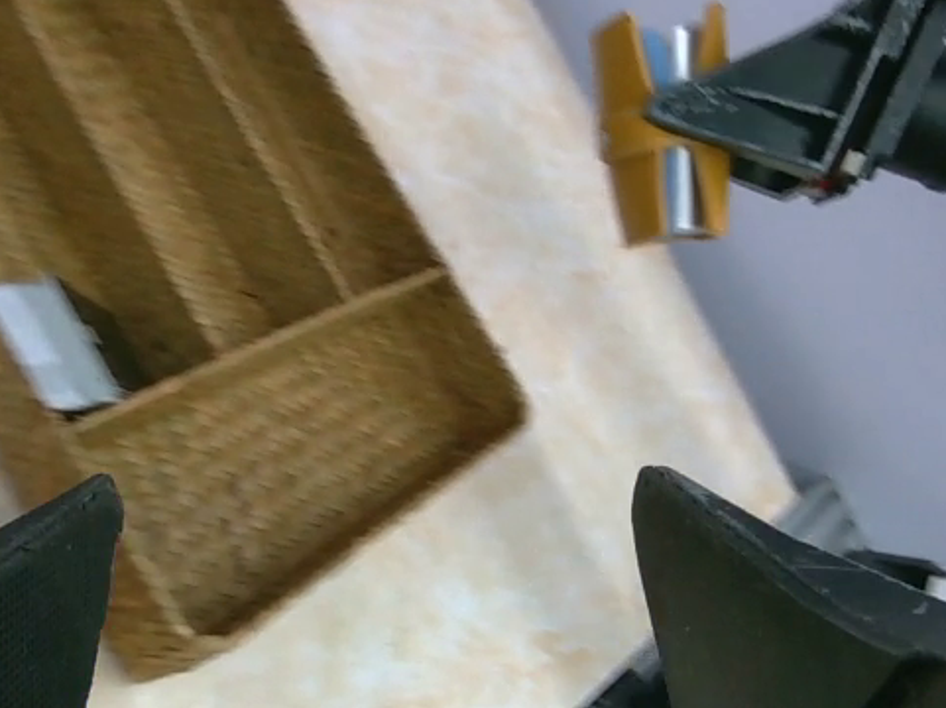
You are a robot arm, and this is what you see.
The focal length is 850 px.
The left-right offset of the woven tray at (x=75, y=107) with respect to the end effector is 14cm left.
